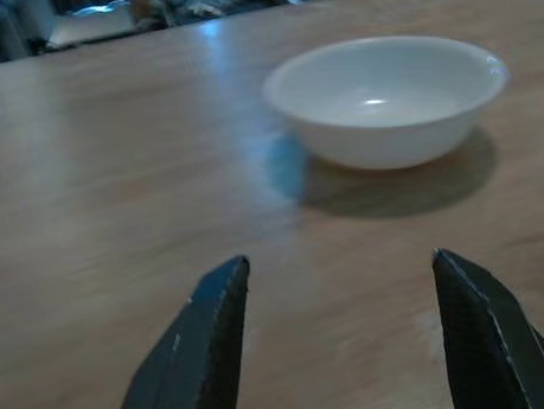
What's the distance between the bowl at (386, 97) and the spot at (319, 321)? Tell me briefly.
roughly 0.202 metres

how about the bowl at (386, 97), is it farther than 0.21 metres from the camera
Yep

Checking: how far is the spot at (439, 161) from the spot at (510, 190)? Tell me briefly.
About 0.048 metres.

How much distance separates the camera from the spot at (397, 210)? Tell me briefly.
The camera is 0.258 metres from the spot at (397, 210).

Which is nearer to the camera, would you say: the spot at (319, 321) or the spot at (243, 136)? Tell me briefly.
The spot at (319, 321) is closer.

Compare the depth of the spot at (525, 219) and the spot at (439, 161). Which is farther? Tell me briefly.
It would be the spot at (439, 161).

Now find how far the spot at (455, 377) is from the spot at (397, 210). Tell me briefly.
Approximately 0.174 metres.

Nearer to camera: the spot at (455, 377), or the spot at (510, 190)? Tell me briefly.
That's the spot at (455, 377).

